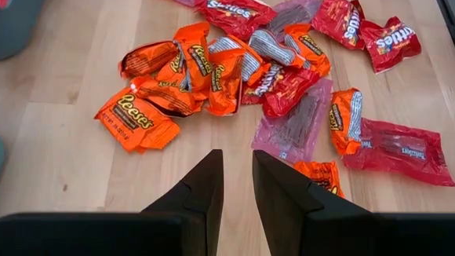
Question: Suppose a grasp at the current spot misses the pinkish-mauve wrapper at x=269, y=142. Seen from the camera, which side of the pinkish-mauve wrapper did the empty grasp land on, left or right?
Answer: Left

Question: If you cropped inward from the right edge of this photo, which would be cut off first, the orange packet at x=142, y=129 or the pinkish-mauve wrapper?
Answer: The pinkish-mauve wrapper

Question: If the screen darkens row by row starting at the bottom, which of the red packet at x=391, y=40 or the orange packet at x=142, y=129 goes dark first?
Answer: The orange packet

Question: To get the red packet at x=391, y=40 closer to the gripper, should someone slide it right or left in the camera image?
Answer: Left

